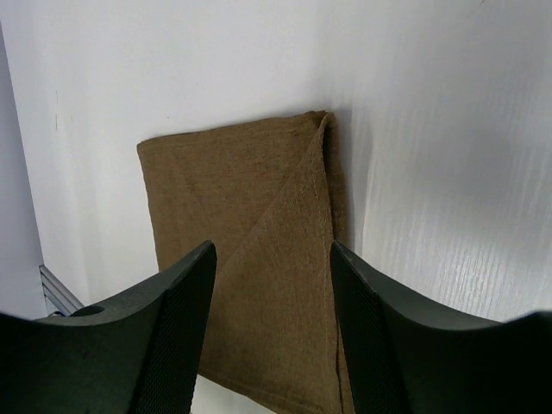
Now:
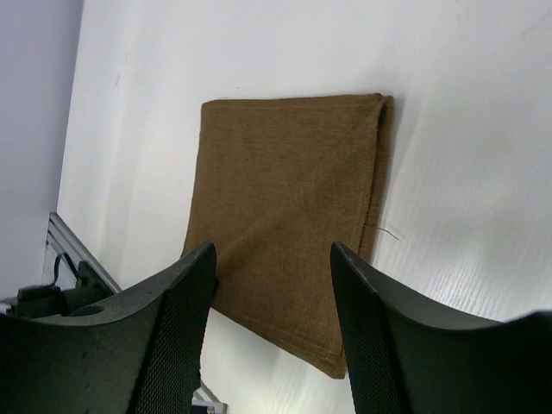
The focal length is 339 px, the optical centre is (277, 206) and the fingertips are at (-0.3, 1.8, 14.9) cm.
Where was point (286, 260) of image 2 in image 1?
[262, 313]
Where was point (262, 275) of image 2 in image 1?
[241, 329]
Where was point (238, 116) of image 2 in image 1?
[174, 154]
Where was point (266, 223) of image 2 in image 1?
[230, 274]
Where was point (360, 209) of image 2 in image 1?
[326, 257]
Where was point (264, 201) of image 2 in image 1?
[223, 248]
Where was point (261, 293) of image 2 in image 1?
[244, 350]
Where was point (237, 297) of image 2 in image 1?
[220, 356]
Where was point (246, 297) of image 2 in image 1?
[228, 355]
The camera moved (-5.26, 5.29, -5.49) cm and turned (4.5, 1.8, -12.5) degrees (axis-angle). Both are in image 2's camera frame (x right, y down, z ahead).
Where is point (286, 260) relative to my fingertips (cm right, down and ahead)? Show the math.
In image 1: (262, 313)
Lens distortion: small
Without the rotation = (262, 313) rotated by (-4.5, -1.8, 12.5) degrees = (224, 336)
Parallax in y = 336 - 260 = 76 px
Pixels from centre = 336 - 206 = 130 px
Depth = (focal length * move down - pixels from centre * move ahead) / parallax = (339 * 5.29 - 130 * (-5.49)) / 76 = (1793.31 - (-713.7)) / 76 = 2507.01 / 76 = 33.0 cm
Right of the camera = (x - centre x) * depth / focal length = (286 - 277) * 33.0 / 339 = 0.9 cm
Down from the camera = (y - centre y) * depth / focal length = (260 - 206) * 33.0 / 339 = 5.3 cm
From the fingertips = (right, down, depth) - fingertips = (0.9, 5.3, 33.0) - (-0.3, 1.8, 14.9) = (1.2, 3.5, 18.1) cm
Is that point where the fingertips would close? no
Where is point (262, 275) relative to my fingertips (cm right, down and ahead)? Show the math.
In image 1: (241, 329)
Lens distortion: small
Without the rotation = (241, 329) rotated by (-4.5, -1.8, 12.5) degrees = (199, 348)
Parallax in y = 348 - 275 = 73 px
Pixels from centre = 348 - 206 = 142 px
Depth = (focal length * move down - pixels from centre * move ahead) / parallax = (339 * 5.29 - 142 * (-5.49)) / 73 = (1793.31 - (-779.58)) / 73 = 2572.89 / 73 = 35.2 cm
Right of the camera = (x - centre x) * depth / focal length = (262 - 277) * 35.2 / 339 = -1.6 cm
Down from the camera = (y - centre y) * depth / focal length = (275 - 206) * 35.2 / 339 = 7.2 cm
From the fingertips = (right, down, depth) - fingertips = (-1.6, 7.2, 35.2) - (-0.3, 1.8, 14.9) = (-1.3, 5.4, 20.3) cm
Is that point where the fingertips would close? no
